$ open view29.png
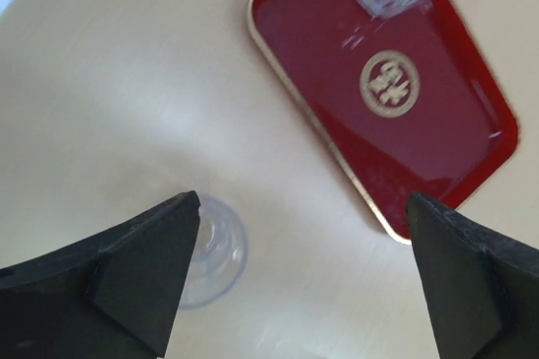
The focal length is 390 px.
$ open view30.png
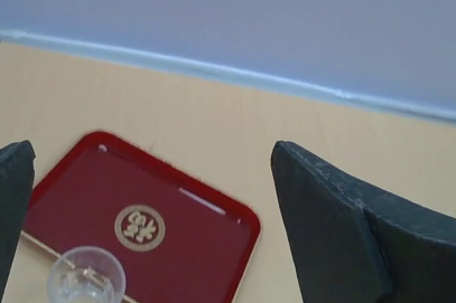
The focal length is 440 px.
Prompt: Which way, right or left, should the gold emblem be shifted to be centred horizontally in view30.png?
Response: right

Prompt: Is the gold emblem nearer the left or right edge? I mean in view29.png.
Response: right

